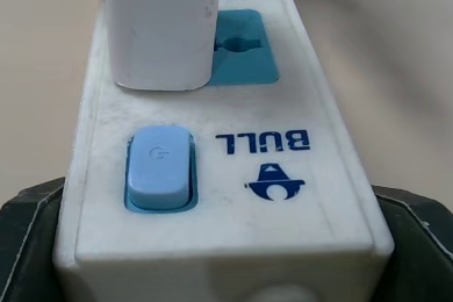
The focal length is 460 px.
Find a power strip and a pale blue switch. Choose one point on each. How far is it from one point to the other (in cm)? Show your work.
Power strip: pixel (278, 227), depth: about 7.3 cm
Pale blue switch: pixel (159, 165), depth: about 7.9 cm
Gap across the image: about 2.1 cm
Depth gap = 7.9 - 7.3 = 0.6 cm
Straight-line distance = sqrt(gap across the image^2 + depth gap^2) = sqrt(2.1^2 + 0.6^2) = 2.2 cm
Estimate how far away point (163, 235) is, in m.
0.07
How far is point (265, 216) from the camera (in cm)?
7.5
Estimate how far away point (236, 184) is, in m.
0.08
